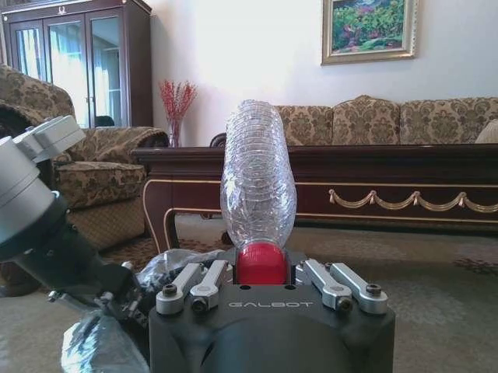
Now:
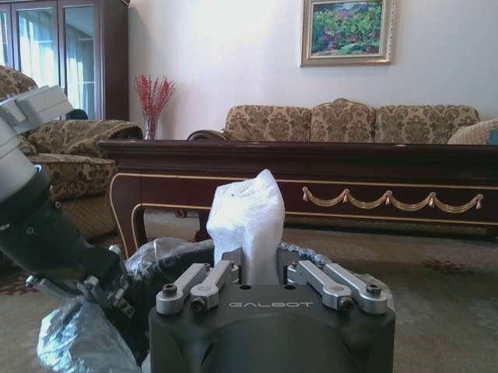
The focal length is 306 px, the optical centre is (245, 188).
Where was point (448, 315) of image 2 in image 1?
[482, 316]
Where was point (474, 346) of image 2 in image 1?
out of view
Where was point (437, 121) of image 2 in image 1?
[466, 115]
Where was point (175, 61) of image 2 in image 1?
[196, 65]
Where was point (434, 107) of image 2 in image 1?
[463, 101]
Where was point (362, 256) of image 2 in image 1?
[389, 255]
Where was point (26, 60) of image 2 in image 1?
[57, 72]
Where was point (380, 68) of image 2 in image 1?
[403, 63]
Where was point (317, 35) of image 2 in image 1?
[338, 32]
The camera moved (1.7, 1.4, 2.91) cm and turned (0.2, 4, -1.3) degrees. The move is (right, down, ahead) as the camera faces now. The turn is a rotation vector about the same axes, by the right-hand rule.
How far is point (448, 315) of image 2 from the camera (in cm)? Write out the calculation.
Match in image 1: (482, 316)
Lens distortion: small
Corrected for the turn = (482, 316) rotated by (-0.2, -4, 1.3) degrees = (447, 316)
Parallax in x = 447 - 448 = -1 px, too small to triangulate
Depth ≈ 91.6 cm
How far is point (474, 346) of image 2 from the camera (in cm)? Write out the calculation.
Match in image 1: out of view, so can't triangulate
Depth ≈ 76.0 cm
